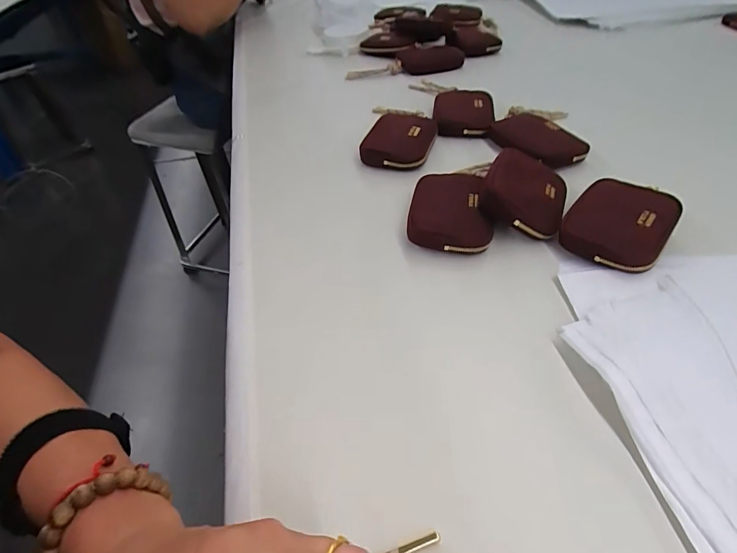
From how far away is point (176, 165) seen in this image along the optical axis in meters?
1.82

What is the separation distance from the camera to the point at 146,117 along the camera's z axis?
1106mm

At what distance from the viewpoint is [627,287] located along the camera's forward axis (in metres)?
0.34

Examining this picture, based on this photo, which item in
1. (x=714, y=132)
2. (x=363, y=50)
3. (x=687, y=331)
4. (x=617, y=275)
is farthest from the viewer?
(x=714, y=132)

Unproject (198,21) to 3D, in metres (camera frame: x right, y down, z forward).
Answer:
(-0.336, -0.504, 0.806)

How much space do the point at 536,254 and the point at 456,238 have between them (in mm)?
79

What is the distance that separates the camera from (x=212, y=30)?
802mm

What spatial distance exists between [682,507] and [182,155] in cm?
192.6

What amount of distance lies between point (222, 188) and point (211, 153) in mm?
103

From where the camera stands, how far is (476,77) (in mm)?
781

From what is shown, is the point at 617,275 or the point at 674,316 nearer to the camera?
the point at 674,316

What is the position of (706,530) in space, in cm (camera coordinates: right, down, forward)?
(18.5, 13.9, 22.2)

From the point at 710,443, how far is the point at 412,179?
354mm

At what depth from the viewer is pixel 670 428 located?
0.26m

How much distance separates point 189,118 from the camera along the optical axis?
1.07 m

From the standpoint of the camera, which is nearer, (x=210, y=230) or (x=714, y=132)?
(x=714, y=132)

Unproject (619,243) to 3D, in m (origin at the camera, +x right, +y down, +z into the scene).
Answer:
(0.218, -0.028, 0.353)

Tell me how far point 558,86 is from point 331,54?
50.4cm

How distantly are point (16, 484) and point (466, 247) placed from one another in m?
0.35

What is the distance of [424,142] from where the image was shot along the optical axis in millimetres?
499

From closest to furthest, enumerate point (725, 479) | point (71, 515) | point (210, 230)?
1. point (71, 515)
2. point (725, 479)
3. point (210, 230)

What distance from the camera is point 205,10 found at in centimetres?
76.7
